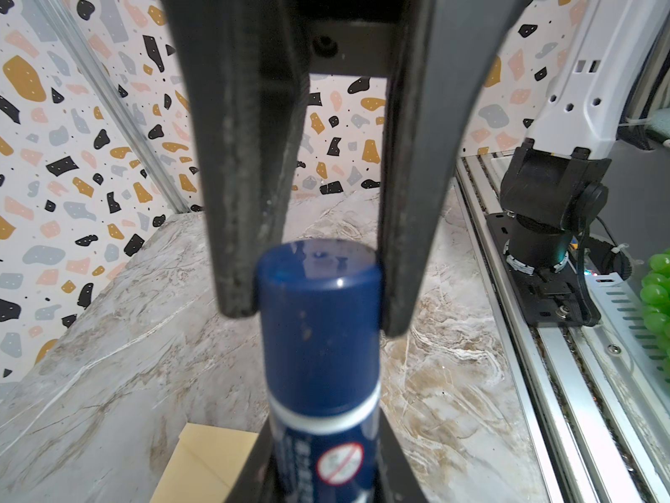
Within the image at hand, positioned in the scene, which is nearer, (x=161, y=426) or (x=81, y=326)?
(x=161, y=426)

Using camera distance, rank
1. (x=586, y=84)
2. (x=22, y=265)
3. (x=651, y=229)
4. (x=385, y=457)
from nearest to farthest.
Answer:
1. (x=385, y=457)
2. (x=586, y=84)
3. (x=651, y=229)
4. (x=22, y=265)

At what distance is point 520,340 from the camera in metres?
0.32

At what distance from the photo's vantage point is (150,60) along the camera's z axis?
59.5cm

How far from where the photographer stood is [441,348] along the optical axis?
32.8 centimetres

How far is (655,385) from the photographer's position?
0.26 m

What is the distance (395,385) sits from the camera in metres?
0.31

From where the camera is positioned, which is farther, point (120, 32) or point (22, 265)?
point (120, 32)

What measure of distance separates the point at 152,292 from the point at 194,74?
58.9 cm

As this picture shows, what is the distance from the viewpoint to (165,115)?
658 mm

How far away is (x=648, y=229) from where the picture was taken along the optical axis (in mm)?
386

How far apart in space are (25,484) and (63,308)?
300 millimetres

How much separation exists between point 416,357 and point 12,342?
63.9 centimetres

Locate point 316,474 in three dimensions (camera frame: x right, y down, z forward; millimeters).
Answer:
(-4, 41, 54)

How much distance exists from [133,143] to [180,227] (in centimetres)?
21.4

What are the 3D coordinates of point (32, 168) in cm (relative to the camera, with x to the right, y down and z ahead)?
(-53.9, -13.8, 49.8)

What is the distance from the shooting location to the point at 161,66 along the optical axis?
60.1cm

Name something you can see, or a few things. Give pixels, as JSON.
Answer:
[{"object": "blue glue stick", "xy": [322, 382]}, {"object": "dark blue cylindrical plastic tube", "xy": [320, 348]}]
